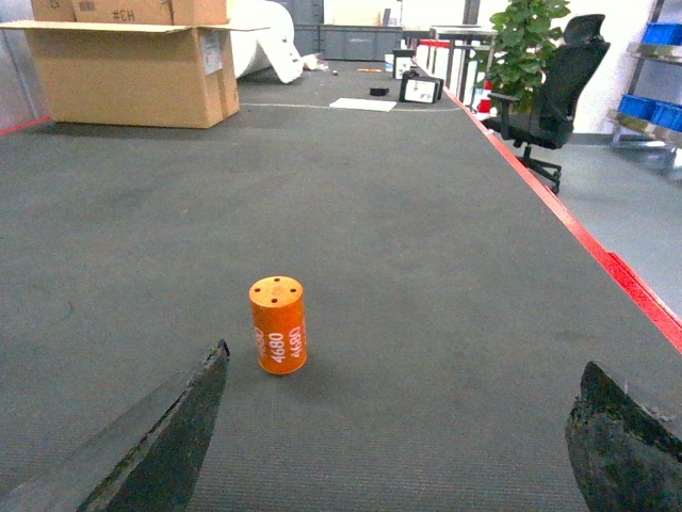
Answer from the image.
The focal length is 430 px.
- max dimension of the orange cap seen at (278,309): 0.090m
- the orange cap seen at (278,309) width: 0.042m
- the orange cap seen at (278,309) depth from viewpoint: 0.355m
